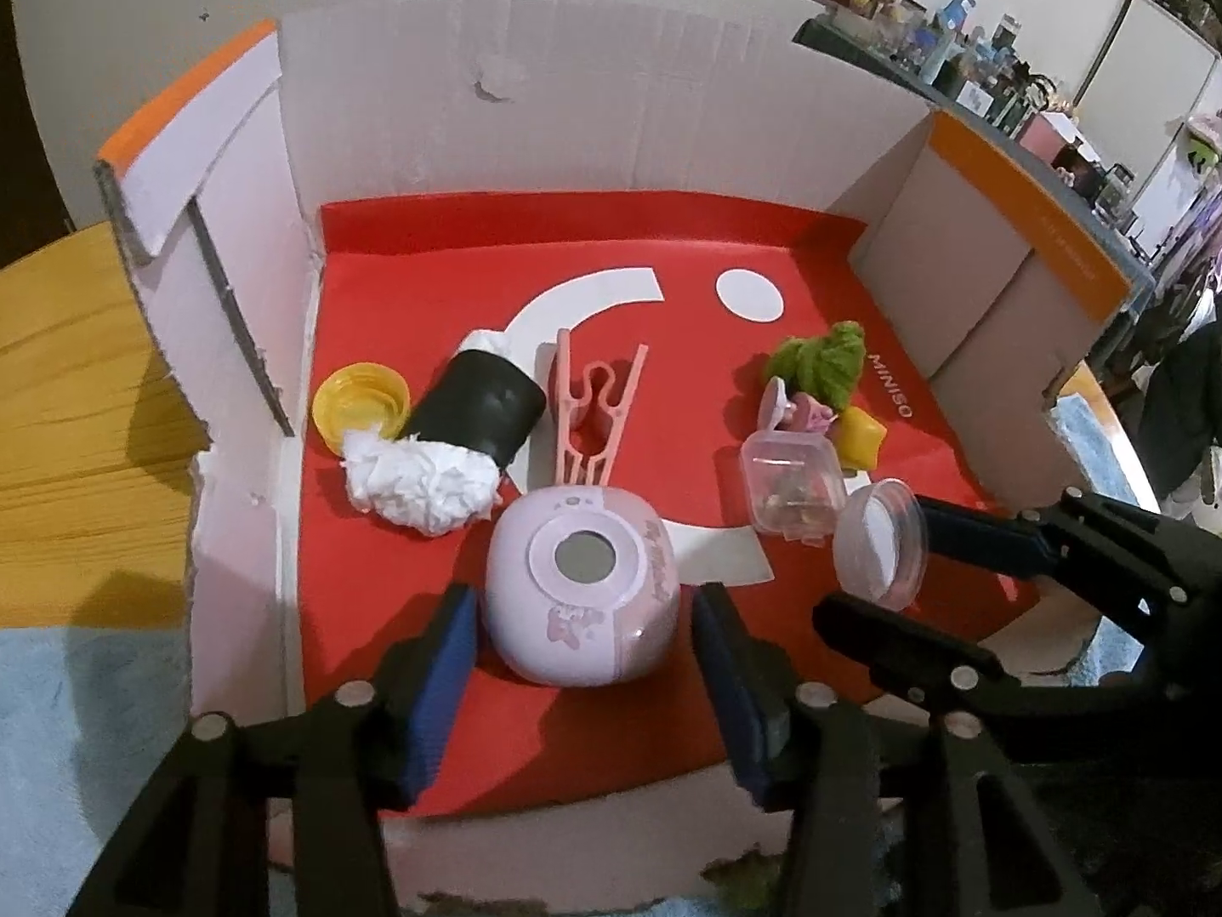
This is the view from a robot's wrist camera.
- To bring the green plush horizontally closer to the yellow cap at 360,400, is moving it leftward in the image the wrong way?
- no
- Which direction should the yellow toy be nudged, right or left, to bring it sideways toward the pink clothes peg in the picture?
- left
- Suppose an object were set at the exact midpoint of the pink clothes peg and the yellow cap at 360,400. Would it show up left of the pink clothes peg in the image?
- yes
